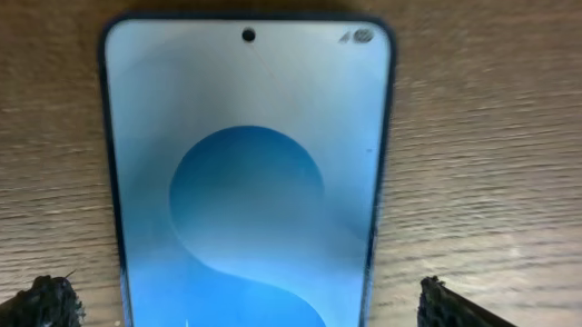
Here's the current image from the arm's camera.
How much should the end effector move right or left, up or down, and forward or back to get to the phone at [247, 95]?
Left: 0.1 centimetres; up: 4.8 centimetres; forward: 2.6 centimetres
